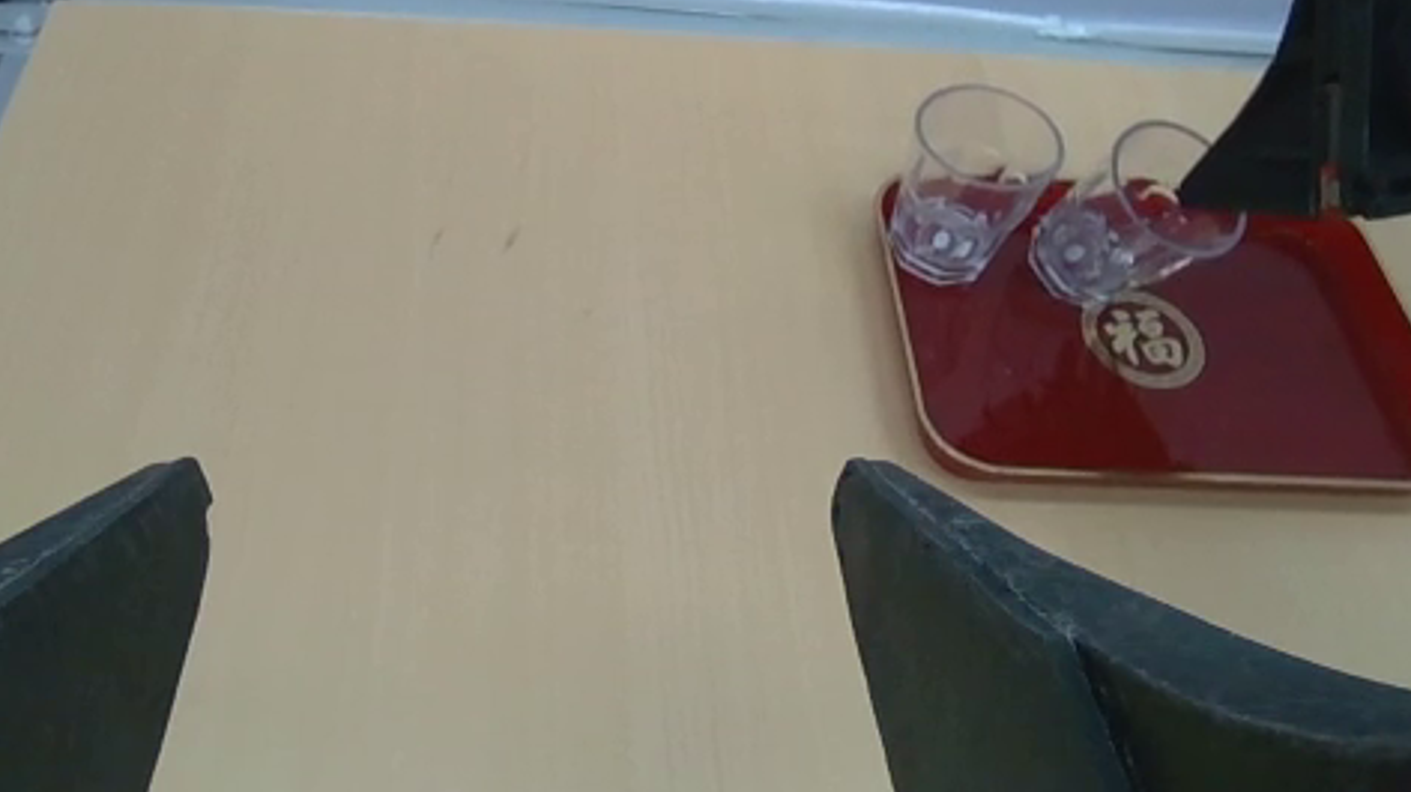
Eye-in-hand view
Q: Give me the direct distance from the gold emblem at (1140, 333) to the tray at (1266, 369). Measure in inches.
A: distance from the gold emblem at (1140, 333) to the tray at (1266, 369) is roughly 2.2 inches
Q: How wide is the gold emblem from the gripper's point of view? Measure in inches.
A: Side to side, the width of the gold emblem is about 2.1 inches.
